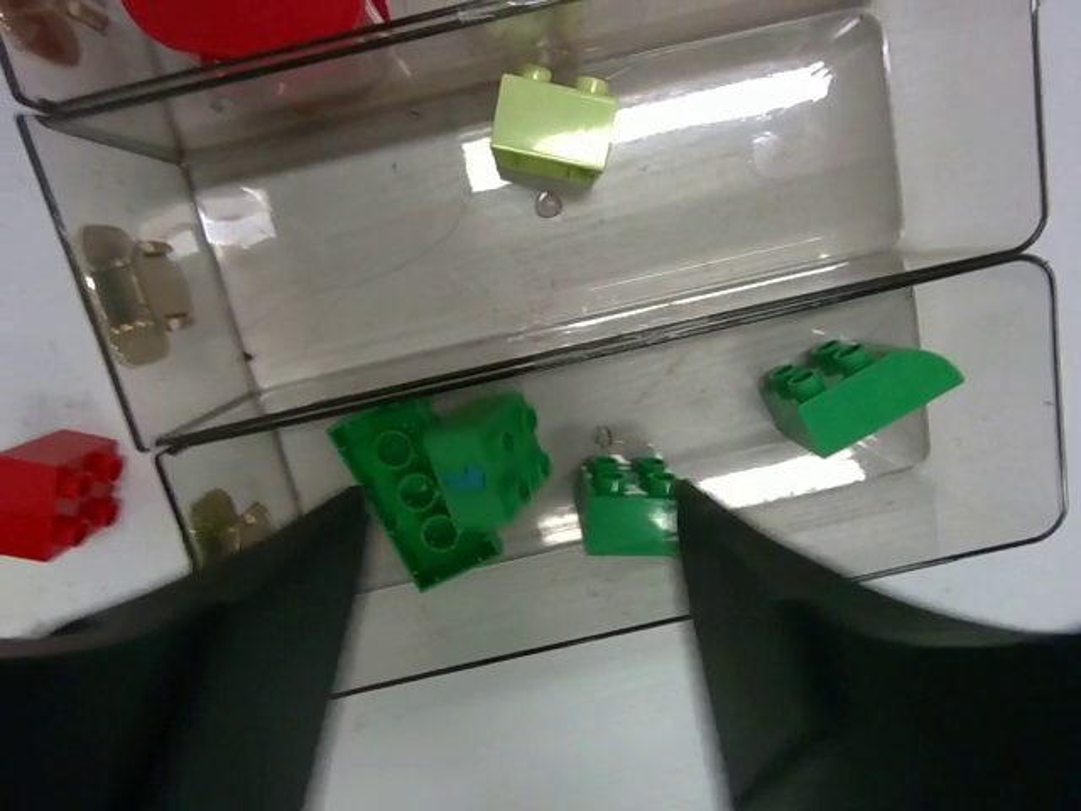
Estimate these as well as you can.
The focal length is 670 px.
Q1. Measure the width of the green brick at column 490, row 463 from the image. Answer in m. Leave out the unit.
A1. 0.034

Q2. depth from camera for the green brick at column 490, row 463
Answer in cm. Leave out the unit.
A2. 19.5

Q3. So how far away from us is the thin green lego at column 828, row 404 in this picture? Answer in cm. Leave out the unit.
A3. 19.6

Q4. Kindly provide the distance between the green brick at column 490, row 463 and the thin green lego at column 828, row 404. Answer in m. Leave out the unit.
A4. 0.101

